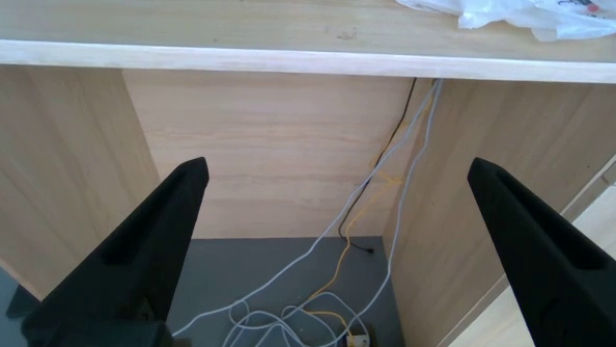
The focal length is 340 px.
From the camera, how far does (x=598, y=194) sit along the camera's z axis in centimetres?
43.1

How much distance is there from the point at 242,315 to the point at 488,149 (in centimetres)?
85.9

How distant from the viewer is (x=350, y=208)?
45.54 inches

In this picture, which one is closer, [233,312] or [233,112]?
[233,112]

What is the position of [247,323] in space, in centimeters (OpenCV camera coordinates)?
(-19.2, 47.0, 106.5)

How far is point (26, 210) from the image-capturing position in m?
0.523

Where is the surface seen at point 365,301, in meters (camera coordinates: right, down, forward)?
(0.187, 0.426, 1.123)

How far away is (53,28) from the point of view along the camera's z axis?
0.941 ft

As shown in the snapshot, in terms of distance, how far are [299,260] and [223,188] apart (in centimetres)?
36.6

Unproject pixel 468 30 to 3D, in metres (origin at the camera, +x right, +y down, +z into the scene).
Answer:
(0.148, -0.132, 0.321)

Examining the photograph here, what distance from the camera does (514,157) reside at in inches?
22.49

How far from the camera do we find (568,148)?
1.529 ft

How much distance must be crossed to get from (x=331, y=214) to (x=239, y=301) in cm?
41.4

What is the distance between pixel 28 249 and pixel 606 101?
82.2 centimetres

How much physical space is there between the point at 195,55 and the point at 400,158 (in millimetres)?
799

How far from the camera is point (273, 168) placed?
3.361 feet

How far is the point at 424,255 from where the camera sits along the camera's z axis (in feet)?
3.002

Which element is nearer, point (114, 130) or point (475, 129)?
point (475, 129)

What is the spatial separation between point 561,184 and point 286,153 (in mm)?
660

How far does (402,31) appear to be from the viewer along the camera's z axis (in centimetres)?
30.8

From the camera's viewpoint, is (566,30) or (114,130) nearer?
(566,30)

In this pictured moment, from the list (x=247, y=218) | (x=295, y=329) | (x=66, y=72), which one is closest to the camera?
(x=66, y=72)

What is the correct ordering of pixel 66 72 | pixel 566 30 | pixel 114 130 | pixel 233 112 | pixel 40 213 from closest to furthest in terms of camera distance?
pixel 566 30, pixel 40 213, pixel 66 72, pixel 114 130, pixel 233 112
